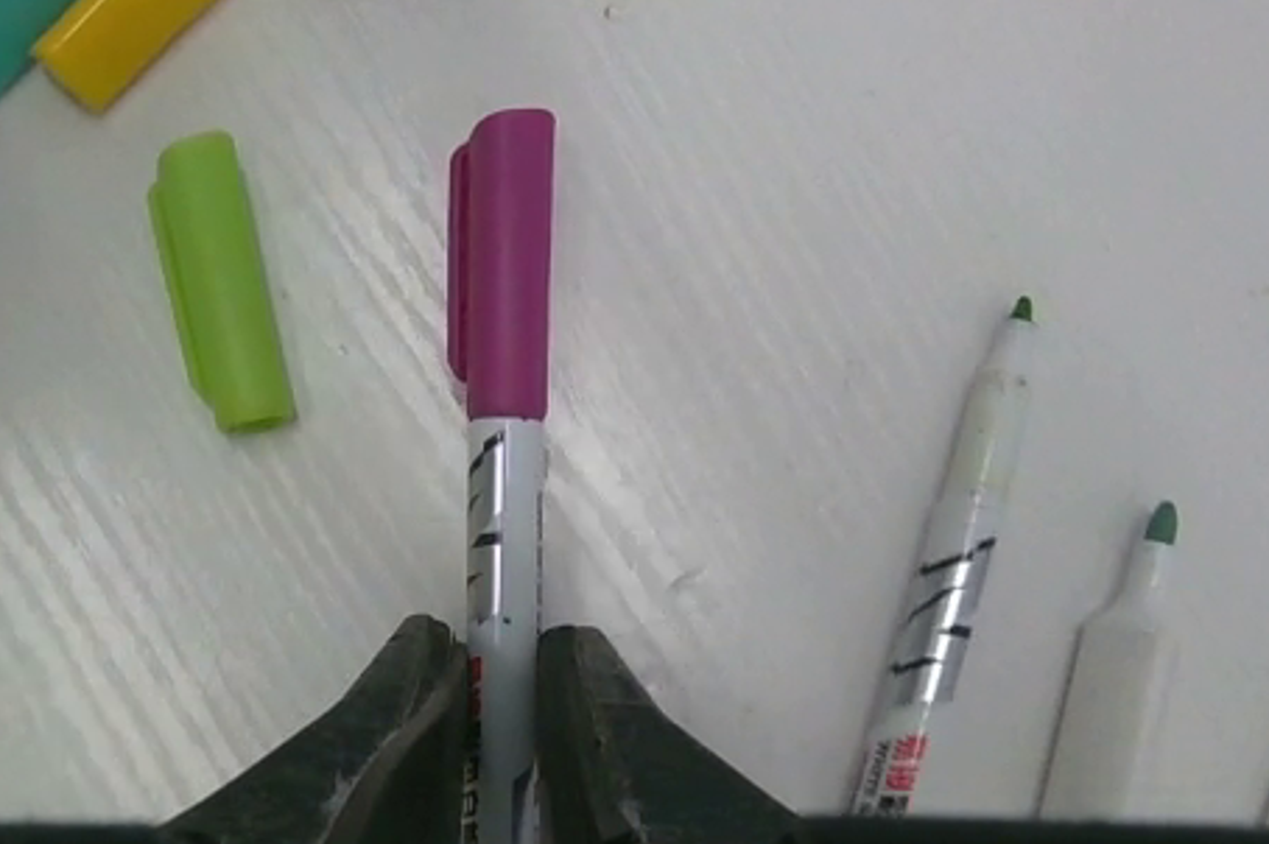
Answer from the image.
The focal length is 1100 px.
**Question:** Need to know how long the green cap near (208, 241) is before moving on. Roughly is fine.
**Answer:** 4 cm

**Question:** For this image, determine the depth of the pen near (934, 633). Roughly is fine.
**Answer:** 16 cm

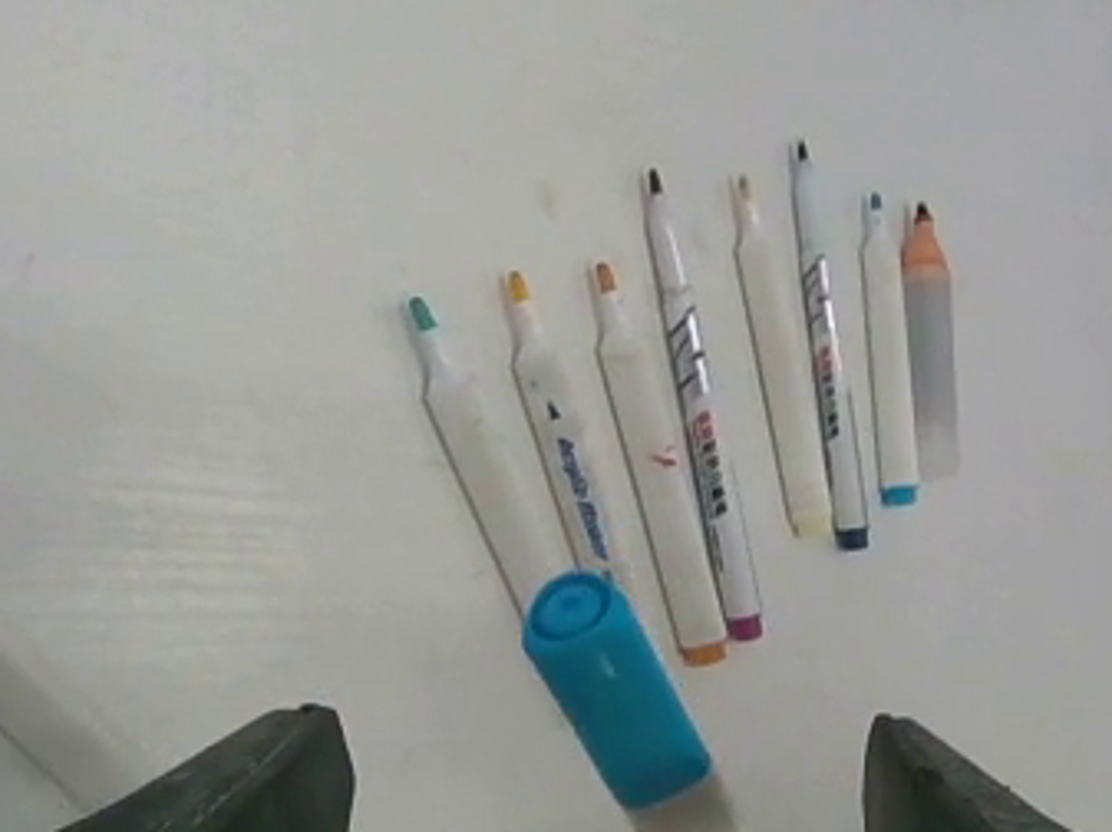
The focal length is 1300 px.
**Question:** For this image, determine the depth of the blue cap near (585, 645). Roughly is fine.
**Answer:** 14 cm

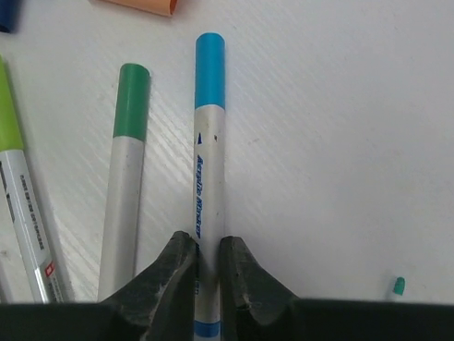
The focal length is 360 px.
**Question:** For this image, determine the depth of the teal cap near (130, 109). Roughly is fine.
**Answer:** 14 cm

